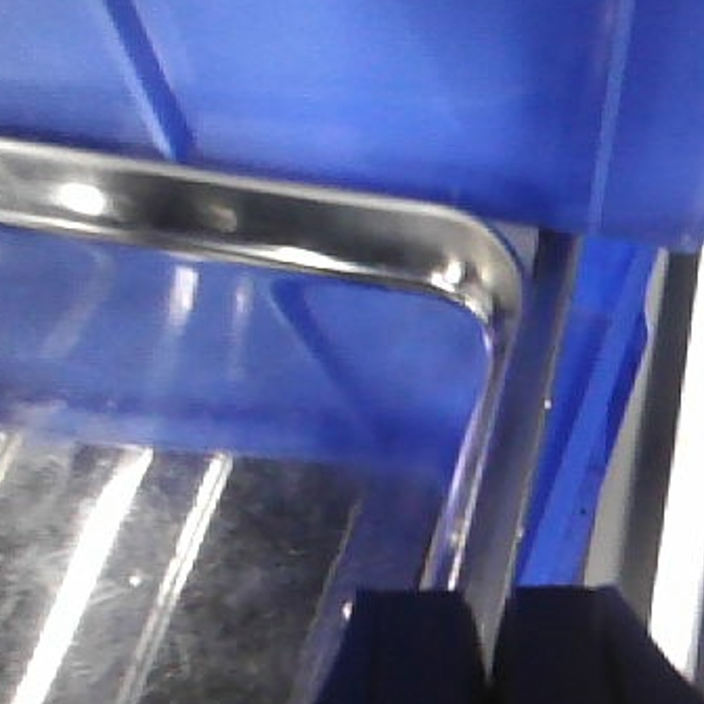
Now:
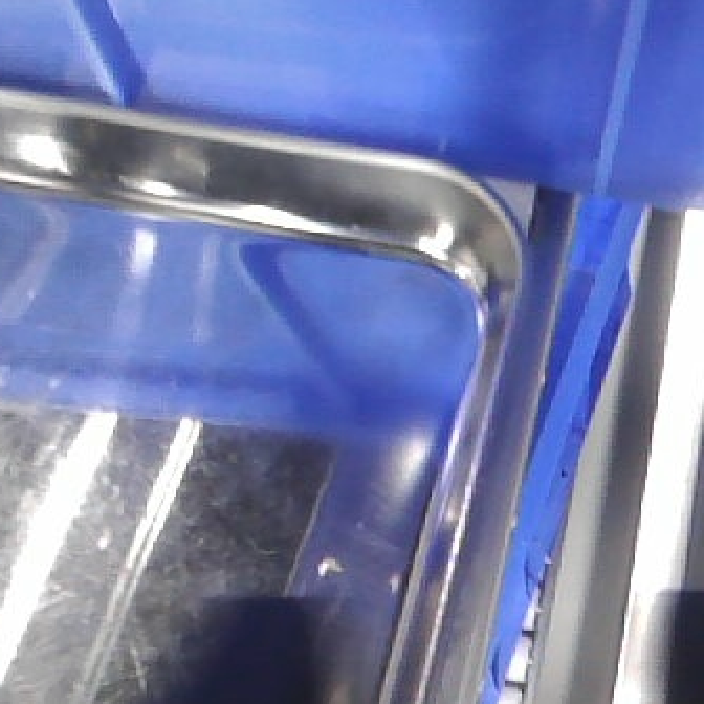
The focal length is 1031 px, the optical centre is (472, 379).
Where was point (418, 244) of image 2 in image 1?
[431, 279]
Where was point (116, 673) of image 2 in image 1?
[161, 663]
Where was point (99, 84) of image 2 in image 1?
[153, 142]
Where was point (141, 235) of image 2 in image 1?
[181, 275]
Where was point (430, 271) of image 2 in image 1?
[443, 303]
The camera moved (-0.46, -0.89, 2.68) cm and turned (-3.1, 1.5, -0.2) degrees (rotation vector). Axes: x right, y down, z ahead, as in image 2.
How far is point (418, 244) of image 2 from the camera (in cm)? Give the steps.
Match in image 1: (431, 279)
Lens distortion: small
With the camera's turn undone = (431, 279) rotated by (3.1, -1.5, 0.2) degrees = (404, 222)
Shift in y = 222 - 244 = -22 px
Pixels from centre = 222 - 379 = -157 px
Depth = (focal length * move down - pixels from centre * move ahead) / shift = (1031 * (-0.89) - (-157) * 2.68) / (-22) = (-917.59 - (-420.76)) / (-22) = -496.83 / (-22) = 22.6 cm
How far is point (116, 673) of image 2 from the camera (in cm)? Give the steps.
Match in image 1: (161, 663)
Lens distortion: small
With the camera's turn undone = (161, 663) rotated by (3.1, -1.5, 0.2) degrees = (135, 605)
Shift in y = 605 - 673 = -68 px
Pixels from centre = 605 - 379 = 226 px
Depth = (focal length * move down - pixels from centre * move ahead) / shift = (1031 * (-0.89) - 226 * 2.68) / (-68) = (-917.59 - 605.68) / (-68) = -1523.27 / (-68) = 22.4 cm
